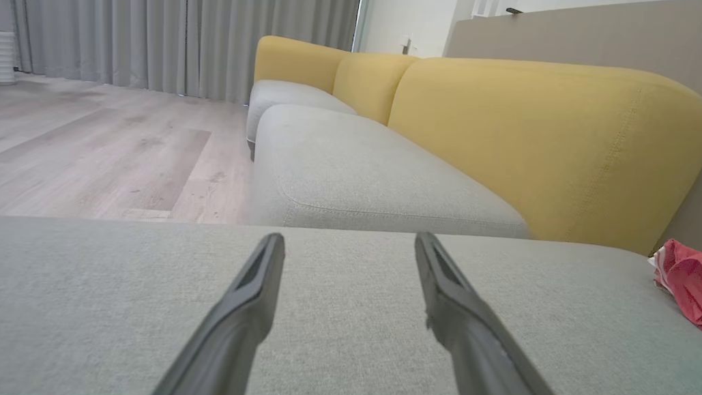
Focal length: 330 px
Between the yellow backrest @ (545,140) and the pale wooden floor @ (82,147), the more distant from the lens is the pale wooden floor.
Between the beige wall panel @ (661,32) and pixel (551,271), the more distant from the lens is the beige wall panel @ (661,32).
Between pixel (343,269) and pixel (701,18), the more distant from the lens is pixel (701,18).
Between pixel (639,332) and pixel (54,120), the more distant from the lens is pixel (54,120).
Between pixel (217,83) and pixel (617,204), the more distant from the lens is pixel (217,83).
